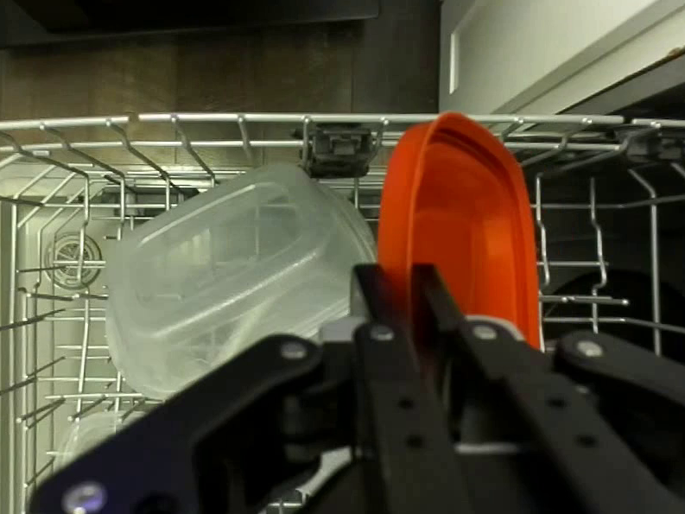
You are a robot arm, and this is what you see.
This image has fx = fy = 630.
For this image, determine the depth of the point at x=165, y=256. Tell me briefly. About 490 millimeters from the camera.
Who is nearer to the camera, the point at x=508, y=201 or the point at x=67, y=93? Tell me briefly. Looks like the point at x=508, y=201.
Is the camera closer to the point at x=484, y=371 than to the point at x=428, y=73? yep
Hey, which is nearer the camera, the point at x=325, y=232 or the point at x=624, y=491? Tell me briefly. The point at x=624, y=491 is nearer.
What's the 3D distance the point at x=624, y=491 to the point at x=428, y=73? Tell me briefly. Roughly 1101 millimeters.
